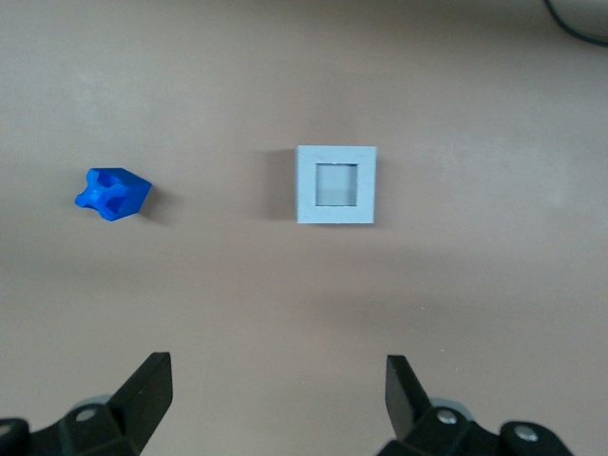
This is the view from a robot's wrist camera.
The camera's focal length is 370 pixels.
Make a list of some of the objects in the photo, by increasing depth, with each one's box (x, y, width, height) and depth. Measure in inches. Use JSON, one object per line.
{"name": "blue plastic block", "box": [75, 168, 76, 53], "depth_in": 15.7}
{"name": "blue plastic block", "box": [295, 145, 81, 78], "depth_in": 17.2}

